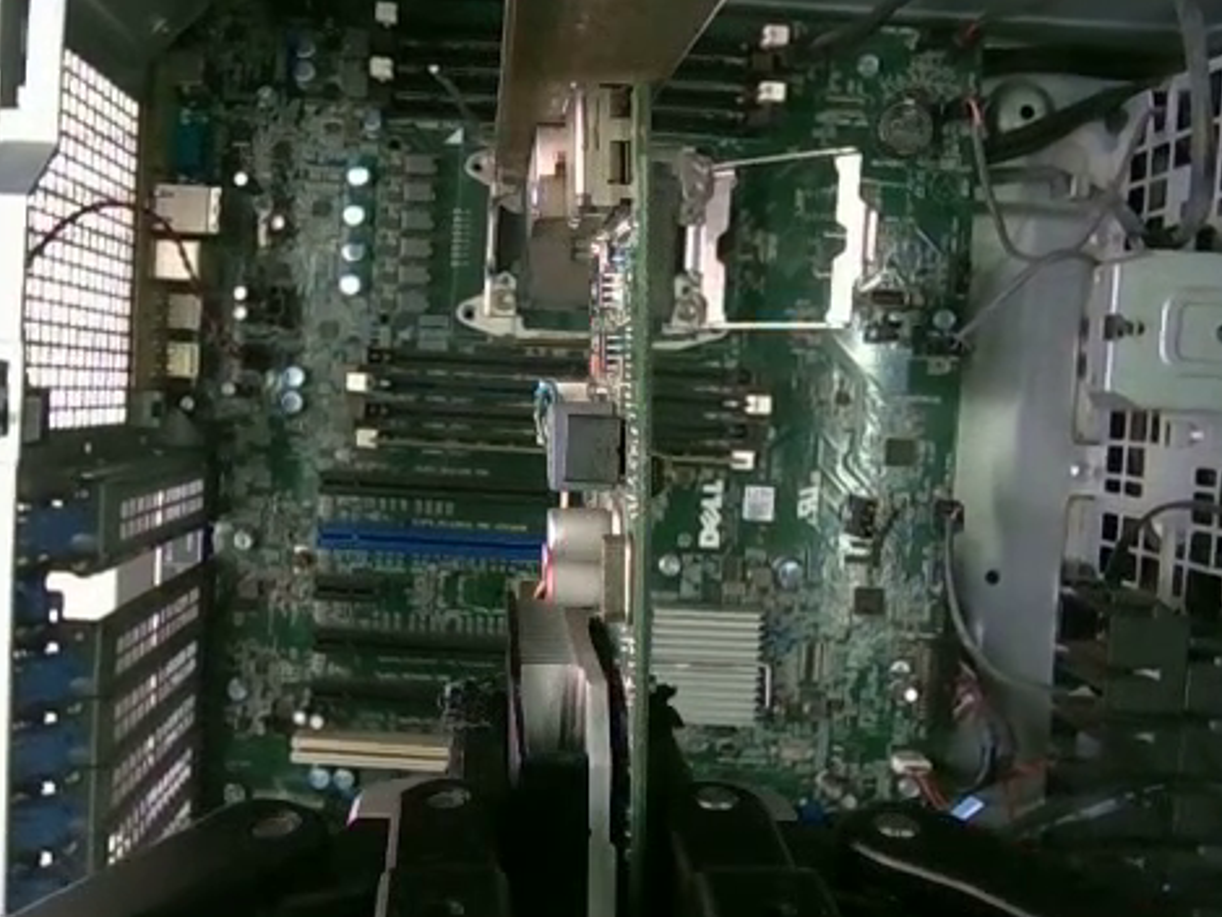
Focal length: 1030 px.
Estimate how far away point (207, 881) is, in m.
0.090
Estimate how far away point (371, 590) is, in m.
0.395
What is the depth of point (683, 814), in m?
0.109
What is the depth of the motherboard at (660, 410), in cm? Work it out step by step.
Real size ≈ 29.5 cm
Edges: (186, 396), (954, 420)
Apparent size = √((954 - 186)² + (420 - 396)²) = 768 px
Depth = focal length × real size / apparent size = 1030 × 29.5 / 768 = 39.6 cm
